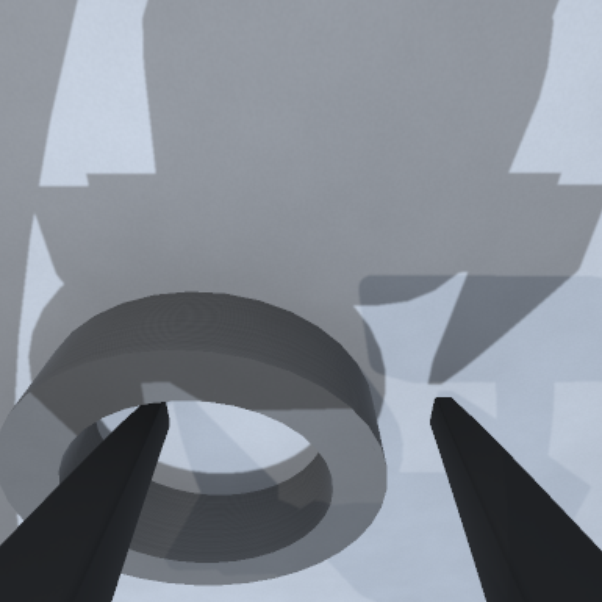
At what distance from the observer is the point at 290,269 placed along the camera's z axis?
0.362 ft

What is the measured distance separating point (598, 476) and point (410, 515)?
7.4 centimetres

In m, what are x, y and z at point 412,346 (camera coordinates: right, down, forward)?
(0.033, 0.013, 0.125)

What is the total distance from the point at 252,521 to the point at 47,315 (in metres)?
0.098

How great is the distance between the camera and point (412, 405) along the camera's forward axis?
5.48 inches

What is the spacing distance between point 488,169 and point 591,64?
2.7 centimetres

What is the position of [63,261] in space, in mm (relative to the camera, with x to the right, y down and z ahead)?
(-60, -10, 109)

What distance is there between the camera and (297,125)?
91 mm

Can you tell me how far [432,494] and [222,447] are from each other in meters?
0.085

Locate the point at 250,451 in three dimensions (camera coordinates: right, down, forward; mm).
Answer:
(-17, 53, 150)

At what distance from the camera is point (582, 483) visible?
0.165 metres

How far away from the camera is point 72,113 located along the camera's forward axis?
0.293 feet

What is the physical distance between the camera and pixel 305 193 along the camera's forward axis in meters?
0.099

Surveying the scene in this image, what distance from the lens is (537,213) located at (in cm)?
10.2

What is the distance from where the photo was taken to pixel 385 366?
130mm

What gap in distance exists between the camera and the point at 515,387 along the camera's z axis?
0.135 meters
